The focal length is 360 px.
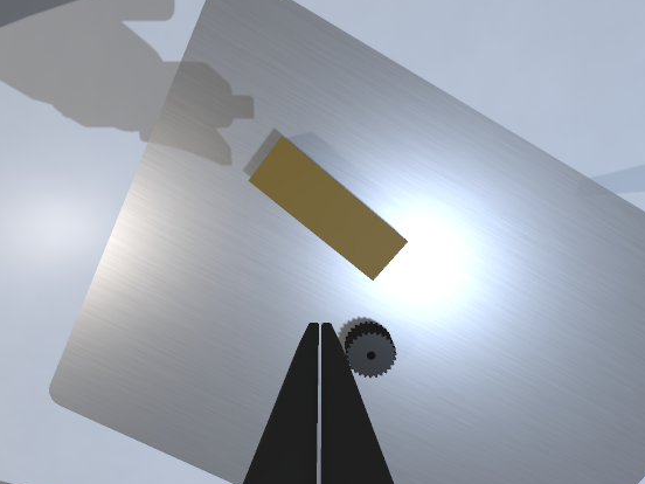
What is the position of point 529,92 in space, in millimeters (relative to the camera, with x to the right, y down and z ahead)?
(163, -117, 290)

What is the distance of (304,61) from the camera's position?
285mm

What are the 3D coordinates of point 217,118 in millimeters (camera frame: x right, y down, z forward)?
(-85, -100, 294)

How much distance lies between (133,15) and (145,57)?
3.0 centimetres

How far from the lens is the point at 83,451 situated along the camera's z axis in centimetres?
35.9

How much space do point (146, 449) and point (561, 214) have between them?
45.4 centimetres

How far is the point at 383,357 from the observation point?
0.310 m

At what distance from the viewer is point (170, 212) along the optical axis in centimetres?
30.9

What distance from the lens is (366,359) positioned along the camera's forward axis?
0.311 m

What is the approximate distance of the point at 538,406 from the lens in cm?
34.5

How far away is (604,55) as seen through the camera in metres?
0.285

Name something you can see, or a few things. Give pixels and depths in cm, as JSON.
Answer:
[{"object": "block", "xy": [327, 208], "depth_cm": 28.3}, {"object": "gear", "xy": [369, 350], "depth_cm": 30.9}]

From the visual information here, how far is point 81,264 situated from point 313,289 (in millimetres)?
212

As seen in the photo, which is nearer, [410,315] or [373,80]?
[373,80]

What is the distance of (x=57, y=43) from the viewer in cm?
28.3

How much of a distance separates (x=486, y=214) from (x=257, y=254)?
0.200 metres

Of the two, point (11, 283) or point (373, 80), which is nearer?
point (373, 80)

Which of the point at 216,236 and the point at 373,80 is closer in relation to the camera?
the point at 373,80
